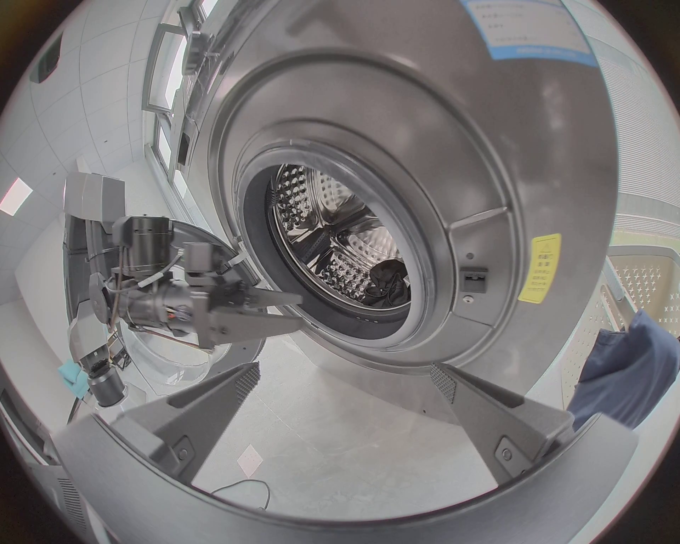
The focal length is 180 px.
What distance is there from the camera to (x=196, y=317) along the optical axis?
12.3 centimetres

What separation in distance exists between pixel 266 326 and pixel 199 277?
0.309ft

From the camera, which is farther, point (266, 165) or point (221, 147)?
point (221, 147)

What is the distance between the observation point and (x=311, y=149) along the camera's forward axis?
0.427 ft

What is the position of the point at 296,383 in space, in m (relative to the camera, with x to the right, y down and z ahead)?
(-0.164, 0.418, 0.617)

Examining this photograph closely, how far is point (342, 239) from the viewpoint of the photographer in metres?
0.59

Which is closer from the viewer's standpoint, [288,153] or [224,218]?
[288,153]

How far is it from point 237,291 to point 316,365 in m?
0.57

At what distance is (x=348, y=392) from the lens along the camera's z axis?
0.52 metres

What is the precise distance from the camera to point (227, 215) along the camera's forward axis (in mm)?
308

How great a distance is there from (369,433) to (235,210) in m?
0.61

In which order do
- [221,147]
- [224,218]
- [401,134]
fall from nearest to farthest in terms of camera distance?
[401,134] → [221,147] → [224,218]

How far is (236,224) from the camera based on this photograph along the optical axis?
31.2 cm

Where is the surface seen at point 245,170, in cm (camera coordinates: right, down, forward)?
(-11.4, -12.3, 19.0)

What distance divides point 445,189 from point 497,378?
22.1 centimetres

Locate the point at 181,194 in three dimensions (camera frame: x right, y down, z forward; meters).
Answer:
(-2.695, -1.305, 2.362)

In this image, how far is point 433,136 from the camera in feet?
0.27

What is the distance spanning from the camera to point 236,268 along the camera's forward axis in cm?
34.4

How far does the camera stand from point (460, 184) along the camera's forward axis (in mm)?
92

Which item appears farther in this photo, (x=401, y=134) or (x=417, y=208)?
(x=417, y=208)

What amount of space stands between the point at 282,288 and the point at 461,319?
0.31m

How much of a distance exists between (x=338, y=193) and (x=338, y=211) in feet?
0.18

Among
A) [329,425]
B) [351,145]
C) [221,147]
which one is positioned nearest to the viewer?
[351,145]
